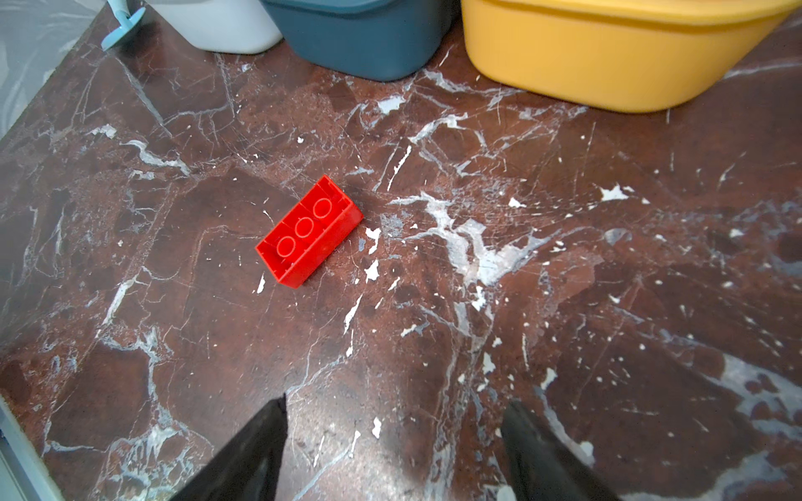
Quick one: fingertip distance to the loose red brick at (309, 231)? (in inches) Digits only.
4.7
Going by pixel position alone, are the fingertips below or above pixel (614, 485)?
above
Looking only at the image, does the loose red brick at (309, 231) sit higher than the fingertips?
yes
